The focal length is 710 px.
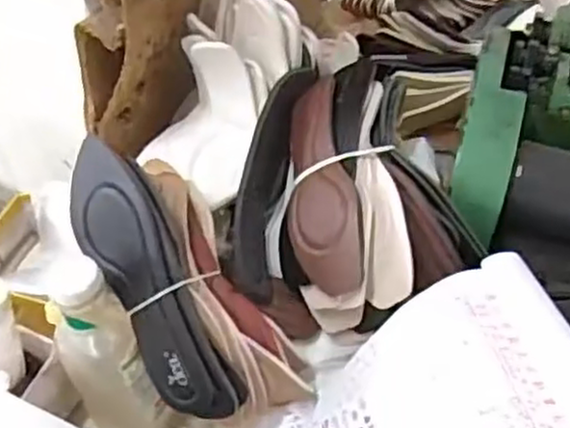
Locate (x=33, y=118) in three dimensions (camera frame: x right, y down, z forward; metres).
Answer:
(-0.328, -0.126, 0.966)

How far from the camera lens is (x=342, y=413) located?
0.638 metres

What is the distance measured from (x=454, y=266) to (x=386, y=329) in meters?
0.085

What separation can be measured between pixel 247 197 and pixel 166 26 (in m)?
0.217

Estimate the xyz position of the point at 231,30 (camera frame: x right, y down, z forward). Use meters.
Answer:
(-0.059, -0.205, 0.805)

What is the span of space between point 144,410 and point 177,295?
141 millimetres

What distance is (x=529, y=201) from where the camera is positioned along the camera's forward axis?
2.321 ft

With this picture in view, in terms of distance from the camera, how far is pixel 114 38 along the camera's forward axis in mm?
713

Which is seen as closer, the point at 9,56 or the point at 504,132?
the point at 504,132

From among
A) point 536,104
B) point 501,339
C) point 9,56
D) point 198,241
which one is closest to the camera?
point 501,339

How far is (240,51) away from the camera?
79.7 cm

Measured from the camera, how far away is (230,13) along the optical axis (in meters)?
0.804

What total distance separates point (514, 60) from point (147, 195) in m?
0.415

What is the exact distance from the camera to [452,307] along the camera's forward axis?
1.964 feet

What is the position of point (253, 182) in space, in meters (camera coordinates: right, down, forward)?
(-0.030, -0.031, 0.709)

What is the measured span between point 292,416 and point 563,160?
36.1cm

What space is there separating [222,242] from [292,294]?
3.55 inches

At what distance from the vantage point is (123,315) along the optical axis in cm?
61.2

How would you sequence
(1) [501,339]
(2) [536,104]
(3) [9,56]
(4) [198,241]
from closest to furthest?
(1) [501,339], (4) [198,241], (2) [536,104], (3) [9,56]

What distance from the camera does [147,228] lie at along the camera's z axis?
592mm

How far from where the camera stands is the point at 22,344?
2.265ft

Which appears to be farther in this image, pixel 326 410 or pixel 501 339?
pixel 326 410
